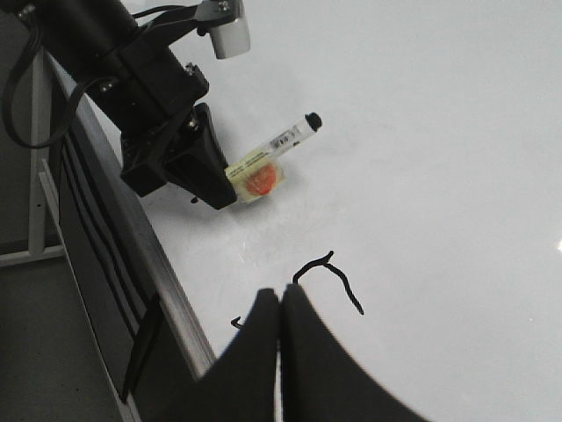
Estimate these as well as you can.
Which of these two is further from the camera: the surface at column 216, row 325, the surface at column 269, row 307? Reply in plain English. The surface at column 216, row 325 is further away.
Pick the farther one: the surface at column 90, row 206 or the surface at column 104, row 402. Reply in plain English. I'd go with the surface at column 104, row 402.
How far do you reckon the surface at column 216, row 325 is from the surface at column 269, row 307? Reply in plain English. Around 27.6 centimetres.
